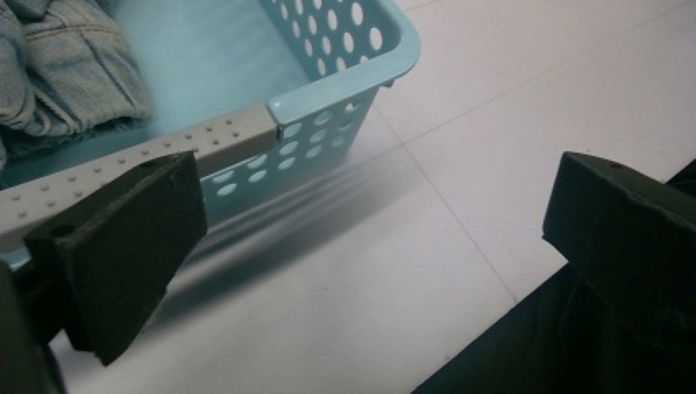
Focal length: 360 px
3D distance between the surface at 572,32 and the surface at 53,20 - 342mm.
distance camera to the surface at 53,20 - 155mm.
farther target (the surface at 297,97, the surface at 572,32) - The surface at 572,32.
